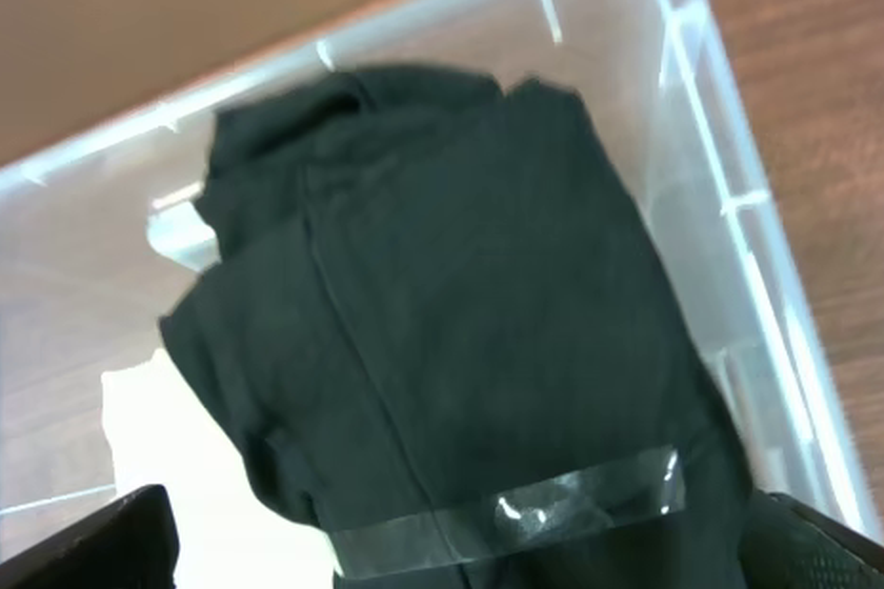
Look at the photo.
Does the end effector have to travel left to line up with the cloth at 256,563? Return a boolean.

True

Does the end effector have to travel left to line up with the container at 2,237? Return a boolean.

True

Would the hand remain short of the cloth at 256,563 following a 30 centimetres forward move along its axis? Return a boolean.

False

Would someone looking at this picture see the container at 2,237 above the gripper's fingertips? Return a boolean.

True

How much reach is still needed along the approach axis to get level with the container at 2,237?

Approximately 0.116 metres

